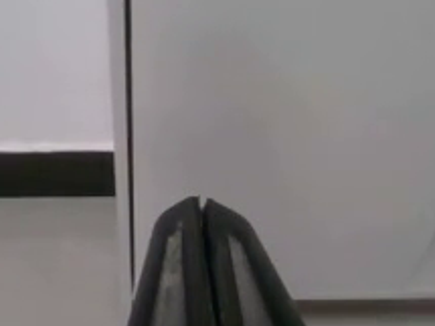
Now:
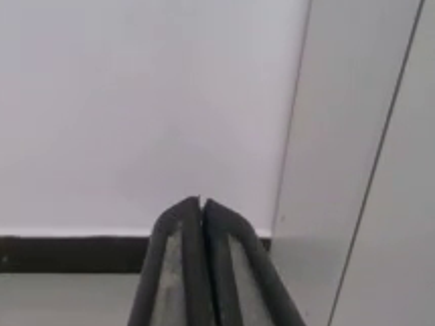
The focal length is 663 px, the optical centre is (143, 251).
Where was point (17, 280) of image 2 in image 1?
out of view
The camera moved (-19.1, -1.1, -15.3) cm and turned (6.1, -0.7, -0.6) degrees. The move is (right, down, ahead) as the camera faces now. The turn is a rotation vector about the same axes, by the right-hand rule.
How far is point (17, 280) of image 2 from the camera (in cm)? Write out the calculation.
Same point in image 1: out of view, so can't triangulate
Depth ~ 92.8 cm
